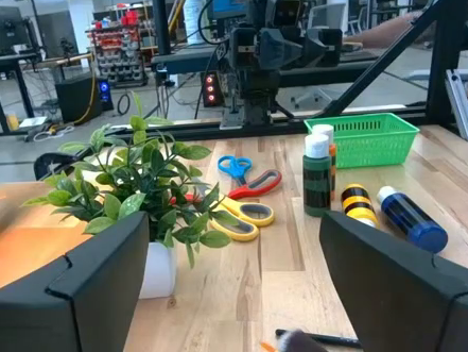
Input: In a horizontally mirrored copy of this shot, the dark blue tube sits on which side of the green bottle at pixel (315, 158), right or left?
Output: left
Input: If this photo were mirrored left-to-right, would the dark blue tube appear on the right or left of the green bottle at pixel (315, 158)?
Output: left
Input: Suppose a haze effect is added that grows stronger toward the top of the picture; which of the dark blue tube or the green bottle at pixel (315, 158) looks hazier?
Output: the green bottle
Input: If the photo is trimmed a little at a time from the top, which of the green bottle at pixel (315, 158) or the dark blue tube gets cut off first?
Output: the green bottle
